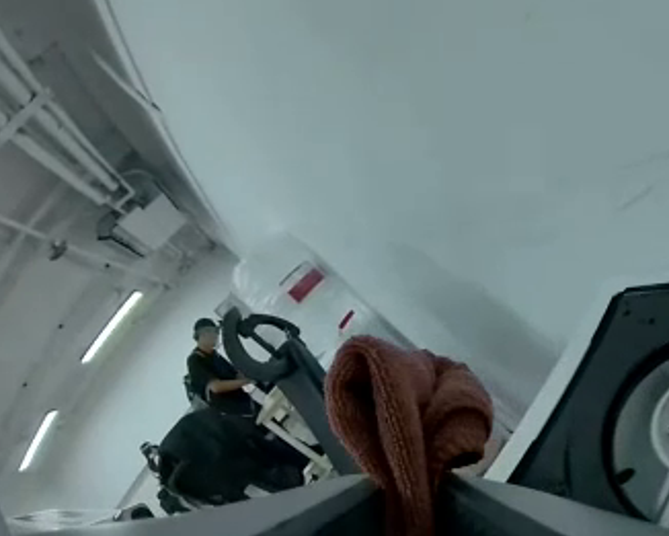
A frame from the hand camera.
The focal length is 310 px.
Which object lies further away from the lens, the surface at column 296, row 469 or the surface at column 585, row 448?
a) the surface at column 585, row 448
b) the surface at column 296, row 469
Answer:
b
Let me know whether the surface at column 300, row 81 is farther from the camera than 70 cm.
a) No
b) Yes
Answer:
a
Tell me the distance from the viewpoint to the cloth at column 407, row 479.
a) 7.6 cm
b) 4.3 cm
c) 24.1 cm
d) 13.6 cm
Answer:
a
